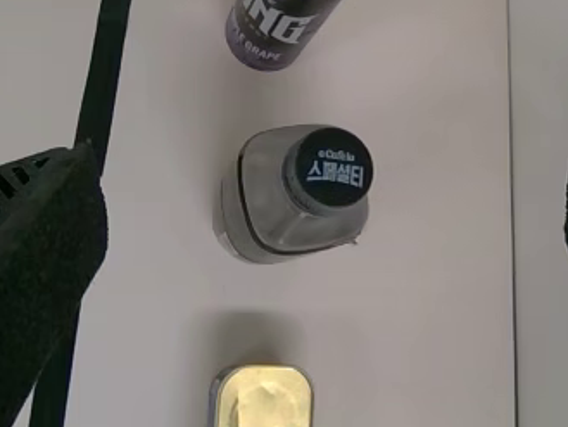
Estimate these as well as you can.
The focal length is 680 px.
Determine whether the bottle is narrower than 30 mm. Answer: No.
